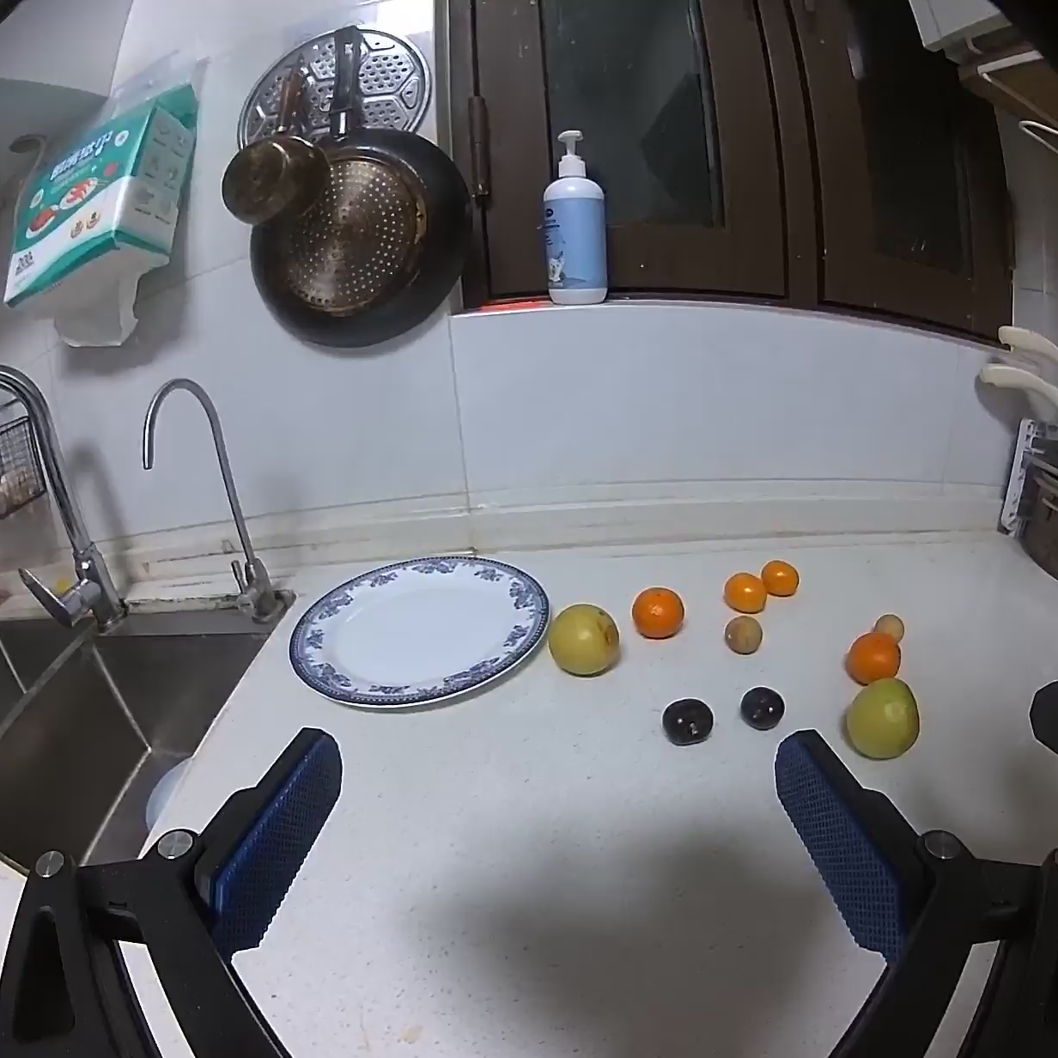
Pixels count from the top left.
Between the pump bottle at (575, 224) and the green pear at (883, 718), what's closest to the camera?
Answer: For the pump bottle at (575, 224) versus the green pear at (883, 718), closer to the camera is the green pear.
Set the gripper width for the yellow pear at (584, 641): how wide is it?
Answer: The breadth of the yellow pear at (584, 641) is about 0.049 m.
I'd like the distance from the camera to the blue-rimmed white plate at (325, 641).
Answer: The distance between the camera and the blue-rimmed white plate at (325, 641) comes out to 0.407 m.
